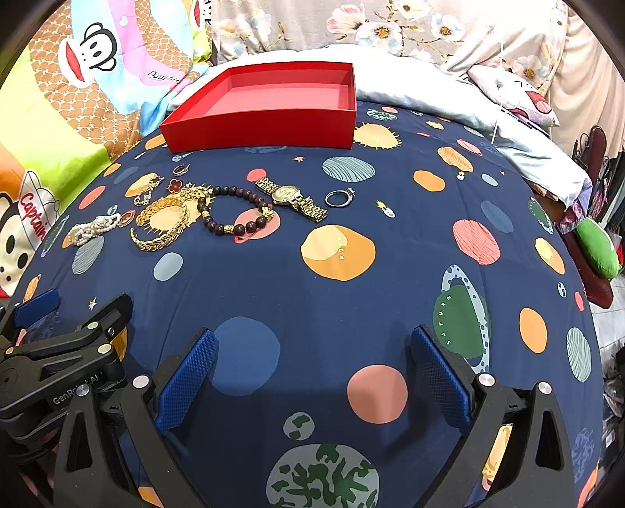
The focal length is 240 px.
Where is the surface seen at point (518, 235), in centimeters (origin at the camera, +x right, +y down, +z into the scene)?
(19.6, -2.7, 16.9)

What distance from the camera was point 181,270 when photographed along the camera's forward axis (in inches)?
5.80

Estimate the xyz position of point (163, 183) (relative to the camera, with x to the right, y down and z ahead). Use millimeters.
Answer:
(-165, -87, 218)

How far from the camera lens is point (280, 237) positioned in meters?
0.164

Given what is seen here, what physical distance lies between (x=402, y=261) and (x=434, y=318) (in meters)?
0.043

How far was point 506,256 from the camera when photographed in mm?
152

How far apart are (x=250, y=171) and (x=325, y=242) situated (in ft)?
0.387

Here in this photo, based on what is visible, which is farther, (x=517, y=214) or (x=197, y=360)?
(x=517, y=214)

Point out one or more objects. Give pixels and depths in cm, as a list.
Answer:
- bed (352, 305): 13.1 cm
- red box (270, 117): 21.8 cm

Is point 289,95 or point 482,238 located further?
point 289,95

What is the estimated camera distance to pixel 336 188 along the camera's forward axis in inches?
7.79

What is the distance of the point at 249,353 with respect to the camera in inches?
4.52

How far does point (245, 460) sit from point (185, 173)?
10.28 inches

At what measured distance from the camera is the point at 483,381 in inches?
2.38

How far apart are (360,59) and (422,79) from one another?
32.5 centimetres

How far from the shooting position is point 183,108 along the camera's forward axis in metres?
0.257

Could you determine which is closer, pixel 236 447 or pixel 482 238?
pixel 236 447

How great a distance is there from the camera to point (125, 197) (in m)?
0.207
